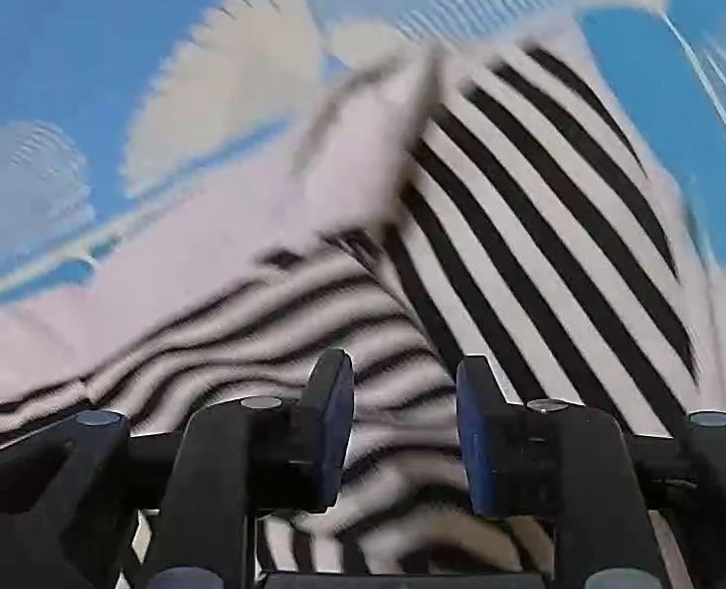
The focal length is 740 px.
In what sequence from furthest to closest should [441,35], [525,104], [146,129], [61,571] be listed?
[146,129], [441,35], [525,104], [61,571]

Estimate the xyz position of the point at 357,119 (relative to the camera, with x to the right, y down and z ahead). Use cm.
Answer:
(-0.3, -7.6, 31.8)

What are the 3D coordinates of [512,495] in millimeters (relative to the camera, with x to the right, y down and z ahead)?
(19, 26, 93)

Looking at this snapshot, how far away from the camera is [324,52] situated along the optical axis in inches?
14.66

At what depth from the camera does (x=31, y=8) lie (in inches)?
22.34

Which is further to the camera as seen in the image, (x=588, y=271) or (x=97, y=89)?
(x=97, y=89)

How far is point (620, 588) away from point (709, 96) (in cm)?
25.4

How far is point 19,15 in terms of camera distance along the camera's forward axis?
573mm

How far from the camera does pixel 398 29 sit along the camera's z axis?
1.174 ft

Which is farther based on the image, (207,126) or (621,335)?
(207,126)

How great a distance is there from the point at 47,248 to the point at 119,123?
8.8cm

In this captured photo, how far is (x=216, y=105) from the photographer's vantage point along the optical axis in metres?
0.392

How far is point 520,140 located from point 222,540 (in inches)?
9.57

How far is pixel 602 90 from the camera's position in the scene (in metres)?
0.276

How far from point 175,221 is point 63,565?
296mm

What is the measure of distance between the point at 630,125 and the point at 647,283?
0.065 m

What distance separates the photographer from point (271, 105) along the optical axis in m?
0.372

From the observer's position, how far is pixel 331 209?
0.305m

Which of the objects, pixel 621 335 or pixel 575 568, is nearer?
pixel 575 568

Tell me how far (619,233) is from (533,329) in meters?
0.045

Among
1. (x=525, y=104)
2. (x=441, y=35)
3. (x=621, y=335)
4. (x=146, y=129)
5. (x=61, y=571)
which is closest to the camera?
(x=61, y=571)

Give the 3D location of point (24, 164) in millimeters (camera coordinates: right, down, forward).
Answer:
(-226, -81, 453)

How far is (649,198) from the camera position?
24.7 centimetres
